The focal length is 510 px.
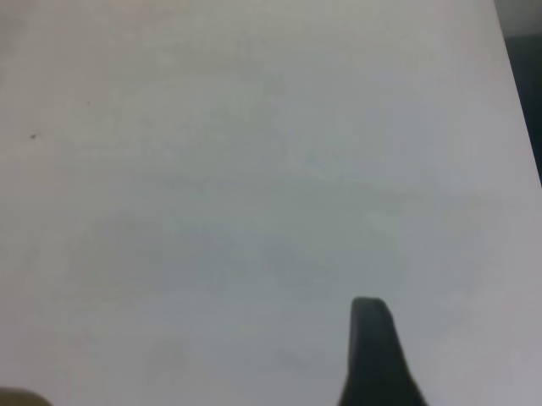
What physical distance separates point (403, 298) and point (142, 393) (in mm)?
230

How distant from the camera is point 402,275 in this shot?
462 millimetres

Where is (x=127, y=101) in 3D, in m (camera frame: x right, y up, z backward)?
(-0.150, 0.115, -0.558)

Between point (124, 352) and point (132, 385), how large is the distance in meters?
0.028

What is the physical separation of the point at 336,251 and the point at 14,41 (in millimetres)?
445

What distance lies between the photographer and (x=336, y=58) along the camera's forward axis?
60.5 centimetres

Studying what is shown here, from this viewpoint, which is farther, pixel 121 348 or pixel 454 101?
pixel 454 101

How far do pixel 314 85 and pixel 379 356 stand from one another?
0.513 meters

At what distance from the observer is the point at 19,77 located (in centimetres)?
57.3

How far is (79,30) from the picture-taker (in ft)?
2.022

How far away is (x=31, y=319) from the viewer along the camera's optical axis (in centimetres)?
42.9

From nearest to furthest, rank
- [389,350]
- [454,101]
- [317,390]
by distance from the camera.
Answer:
[389,350] → [317,390] → [454,101]

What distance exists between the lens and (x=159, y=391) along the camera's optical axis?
40.2cm

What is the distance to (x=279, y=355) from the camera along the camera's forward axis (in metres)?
0.420

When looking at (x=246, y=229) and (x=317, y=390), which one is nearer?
(x=317, y=390)

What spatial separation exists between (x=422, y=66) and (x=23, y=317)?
0.491 m

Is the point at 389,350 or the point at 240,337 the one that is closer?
the point at 389,350

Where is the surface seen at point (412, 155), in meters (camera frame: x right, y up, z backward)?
(0.150, 0.054, -0.534)

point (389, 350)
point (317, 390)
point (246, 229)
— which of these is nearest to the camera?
point (389, 350)

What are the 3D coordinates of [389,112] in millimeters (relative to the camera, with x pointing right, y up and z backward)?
(135, 103, -563)

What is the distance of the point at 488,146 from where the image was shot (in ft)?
1.780

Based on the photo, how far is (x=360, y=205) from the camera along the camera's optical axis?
49.9 centimetres

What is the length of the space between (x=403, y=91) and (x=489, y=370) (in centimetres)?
30.9
